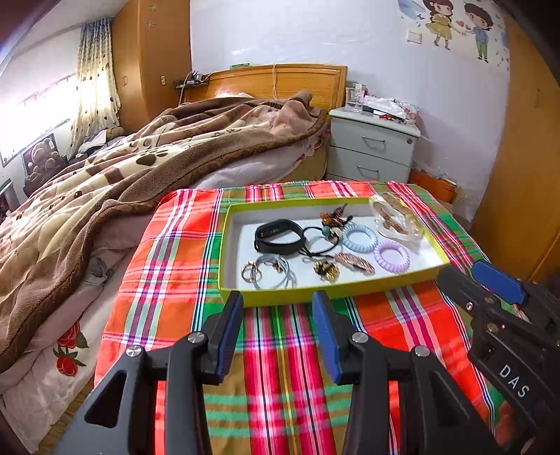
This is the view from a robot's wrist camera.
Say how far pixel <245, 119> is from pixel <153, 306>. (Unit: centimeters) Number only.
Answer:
101.5
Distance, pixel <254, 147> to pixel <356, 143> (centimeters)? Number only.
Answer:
49.5
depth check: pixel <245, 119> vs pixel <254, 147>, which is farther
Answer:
pixel <245, 119>
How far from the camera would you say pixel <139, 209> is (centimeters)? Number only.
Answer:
39.1
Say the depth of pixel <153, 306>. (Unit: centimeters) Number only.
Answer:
20.9
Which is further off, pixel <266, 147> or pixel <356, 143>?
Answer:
pixel <356, 143>
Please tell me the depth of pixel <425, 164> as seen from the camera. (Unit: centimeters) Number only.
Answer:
92.8
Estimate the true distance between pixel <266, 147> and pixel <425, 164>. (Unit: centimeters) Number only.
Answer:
92.3
